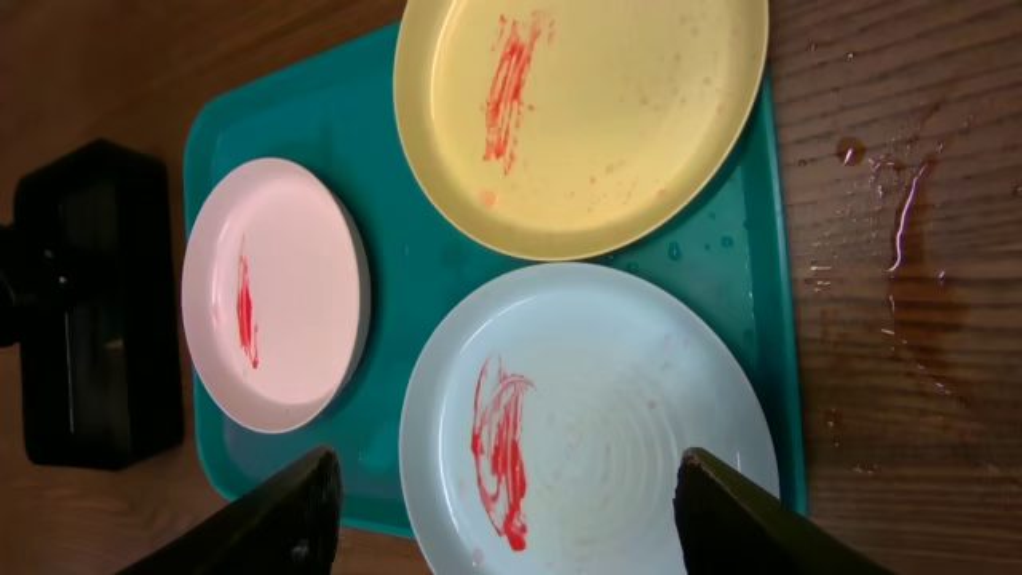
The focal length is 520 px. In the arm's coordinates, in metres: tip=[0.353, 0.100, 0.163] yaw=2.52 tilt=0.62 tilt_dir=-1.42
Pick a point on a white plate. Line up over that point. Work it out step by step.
White plate: at (615, 374)
Going straight down, the gripper lands at: (663, 364)
Offset right in the picture: about -0.023 m
Offset up in the picture: about -0.006 m
Picture right, in the arm's axes = (cos(yaw), sin(yaw)) = (cos(2.52), sin(2.52)) = (-0.813, 0.582)
Picture up, in the arm's axes = (-sin(yaw), cos(yaw)) = (-0.582, -0.813)
Move = offset right * picture right + offset up * picture up = -0.023 * (-0.813, 0.582) + (-0.006) * (-0.582, -0.813) = (0.022, -0.009) m
Target = tip + move = (0.353, 0.100) + (0.022, -0.009) = (0.375, 0.091) m
Length of the move = sqrt(0.022^2 + (-0.009)^2) = 0.024 m
Already lined up (within 0.02 m)? 0.024 >= 0.02, so no
